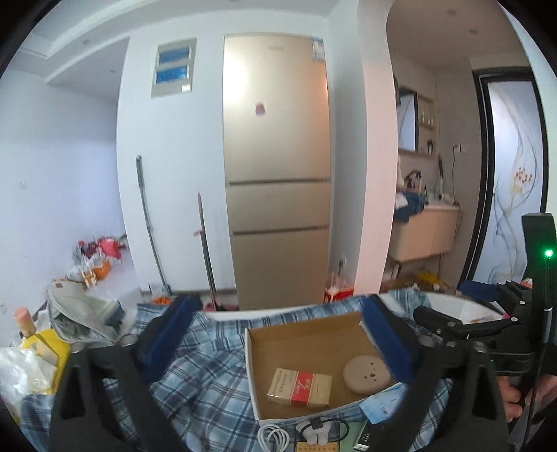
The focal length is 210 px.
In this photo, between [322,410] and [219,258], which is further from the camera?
[219,258]

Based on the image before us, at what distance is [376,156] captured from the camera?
1099 mm

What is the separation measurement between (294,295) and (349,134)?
108.0 cm

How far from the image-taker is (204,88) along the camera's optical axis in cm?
119.1

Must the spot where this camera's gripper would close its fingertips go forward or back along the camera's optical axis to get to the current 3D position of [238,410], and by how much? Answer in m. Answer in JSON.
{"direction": "forward", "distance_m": 0.101}

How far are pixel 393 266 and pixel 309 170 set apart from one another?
1.420 m

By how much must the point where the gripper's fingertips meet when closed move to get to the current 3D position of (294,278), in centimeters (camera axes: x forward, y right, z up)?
(104.5, 9.1, -20.9)

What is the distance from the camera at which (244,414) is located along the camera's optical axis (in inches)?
8.78

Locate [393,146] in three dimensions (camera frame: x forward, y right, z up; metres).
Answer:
(1.090, 0.702, 0.537)

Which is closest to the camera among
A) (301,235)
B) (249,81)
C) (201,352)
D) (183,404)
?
(183,404)

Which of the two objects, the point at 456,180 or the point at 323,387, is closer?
the point at 323,387

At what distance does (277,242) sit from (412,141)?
62.11 inches

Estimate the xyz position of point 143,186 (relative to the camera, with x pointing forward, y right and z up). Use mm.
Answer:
(1336, -1007, 358)

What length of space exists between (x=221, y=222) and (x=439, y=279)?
218.6cm

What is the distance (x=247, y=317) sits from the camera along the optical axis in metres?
0.445

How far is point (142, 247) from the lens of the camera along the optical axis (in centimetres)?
149.0

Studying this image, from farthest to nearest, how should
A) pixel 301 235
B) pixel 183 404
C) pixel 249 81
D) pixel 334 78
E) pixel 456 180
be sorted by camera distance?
pixel 456 180 → pixel 334 78 → pixel 301 235 → pixel 249 81 → pixel 183 404

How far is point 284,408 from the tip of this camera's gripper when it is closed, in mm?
239

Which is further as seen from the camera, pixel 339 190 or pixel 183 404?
pixel 339 190

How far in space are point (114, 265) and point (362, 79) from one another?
3.118 meters

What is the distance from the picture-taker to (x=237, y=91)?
32.48 inches

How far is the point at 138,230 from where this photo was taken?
56.67 inches

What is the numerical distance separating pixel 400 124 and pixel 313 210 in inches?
56.19

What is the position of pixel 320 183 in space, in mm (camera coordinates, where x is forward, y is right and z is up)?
(1029, 208, 252)

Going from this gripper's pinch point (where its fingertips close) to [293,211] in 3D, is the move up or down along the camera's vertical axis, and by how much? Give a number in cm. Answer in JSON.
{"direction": "up", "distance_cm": 15.0}

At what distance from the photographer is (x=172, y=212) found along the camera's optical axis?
1.448 m

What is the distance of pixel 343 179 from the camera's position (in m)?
1.426
